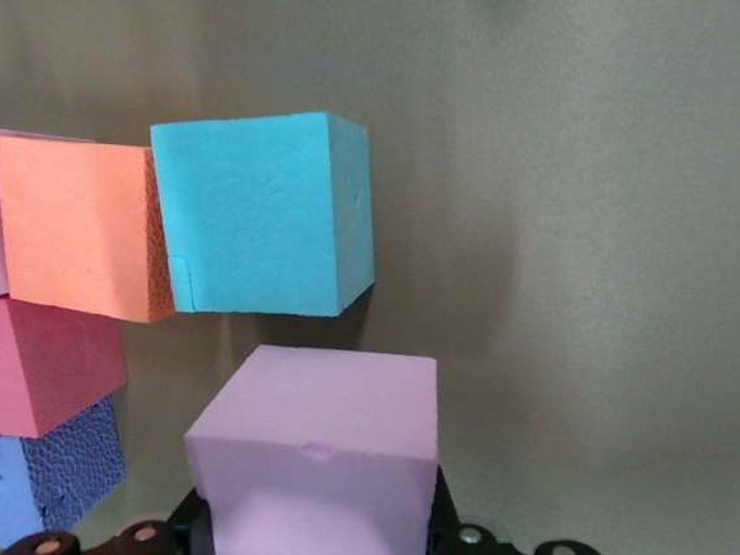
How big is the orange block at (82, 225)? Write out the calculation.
Actual size: about 5.9 cm
Opposite edges: (73, 141), (92, 314)
Size in the image = sqrt((92 - 73)^2 + (314 - 141)^2) = 174 px
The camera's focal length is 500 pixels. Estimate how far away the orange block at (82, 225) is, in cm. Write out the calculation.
Depth = focal length * actual size / size in the image = 500 * 5.9 / 174 = 17.0 cm
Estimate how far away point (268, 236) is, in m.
0.155
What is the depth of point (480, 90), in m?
0.183
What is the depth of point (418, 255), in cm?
20.5
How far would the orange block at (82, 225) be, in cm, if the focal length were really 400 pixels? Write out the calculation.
Depth = focal length * actual size / size in the image = 400 * 5.9 / 174 = 13.6 cm
